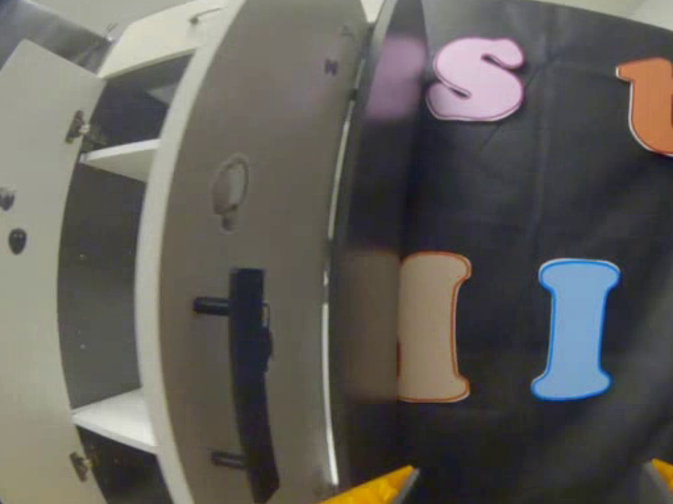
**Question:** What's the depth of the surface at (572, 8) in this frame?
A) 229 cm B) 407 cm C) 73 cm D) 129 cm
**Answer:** C

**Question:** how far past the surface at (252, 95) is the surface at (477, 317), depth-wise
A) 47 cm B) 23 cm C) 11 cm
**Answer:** A

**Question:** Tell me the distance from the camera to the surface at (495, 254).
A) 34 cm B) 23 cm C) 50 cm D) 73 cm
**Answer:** D

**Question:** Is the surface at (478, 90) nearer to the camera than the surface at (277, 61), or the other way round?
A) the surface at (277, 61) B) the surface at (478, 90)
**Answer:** A

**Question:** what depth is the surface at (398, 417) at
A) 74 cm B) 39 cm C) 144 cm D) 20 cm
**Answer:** A

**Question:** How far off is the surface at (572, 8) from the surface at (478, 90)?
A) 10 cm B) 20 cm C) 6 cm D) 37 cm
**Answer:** D

